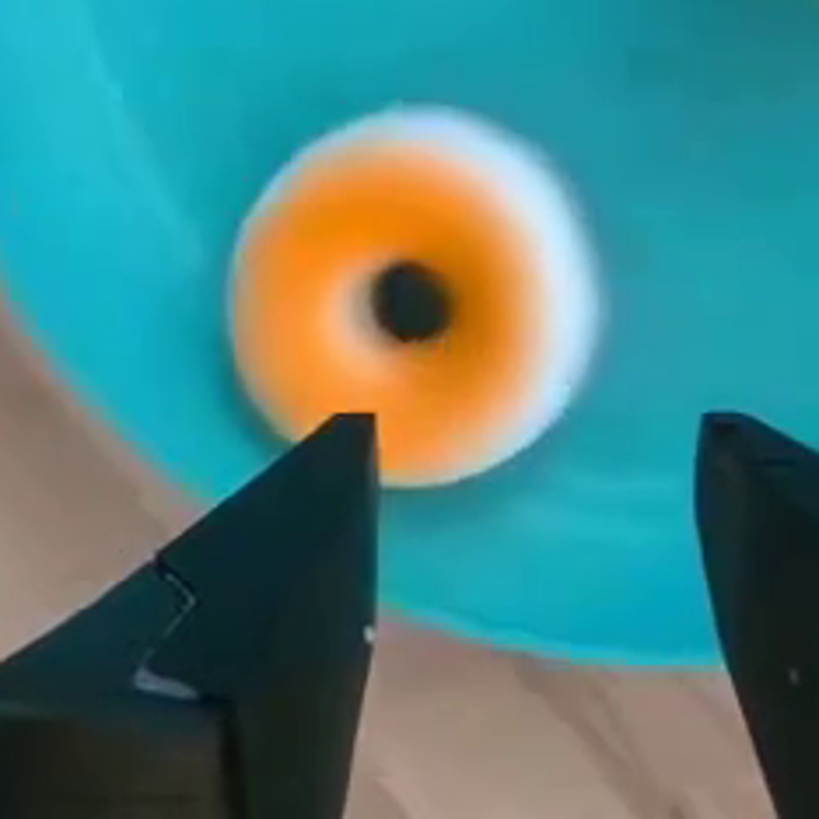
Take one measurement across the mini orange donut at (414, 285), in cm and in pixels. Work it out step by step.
Actual span ≈ 4.8 cm
Edge pixels: (414, 110), (414, 484)
Span in pixels = 484 - 110 = 374 px
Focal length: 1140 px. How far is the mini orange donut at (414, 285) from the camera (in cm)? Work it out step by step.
Distance from the camera = focal length * actual span / span in pixels = 1140 * 4.8 / 374 = 14.6 cm
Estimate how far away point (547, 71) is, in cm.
15.7
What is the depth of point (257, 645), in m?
0.06
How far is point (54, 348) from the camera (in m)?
0.14
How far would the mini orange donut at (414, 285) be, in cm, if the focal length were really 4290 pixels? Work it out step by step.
Distance from the camera = focal length * actual span / span in pixels = 4290 * 4.8 / 374 = 55.1 cm
